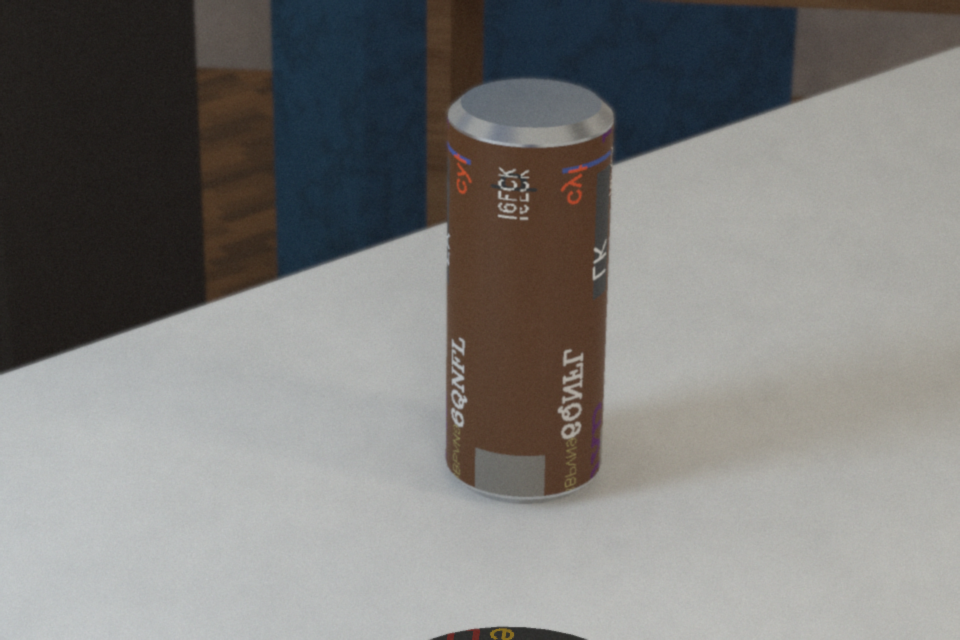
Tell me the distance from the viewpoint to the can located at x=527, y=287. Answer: 0.769 m
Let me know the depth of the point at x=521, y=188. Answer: 0.754 m
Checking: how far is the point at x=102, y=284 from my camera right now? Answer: 2.284 m
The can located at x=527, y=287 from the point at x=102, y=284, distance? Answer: 1.560 m
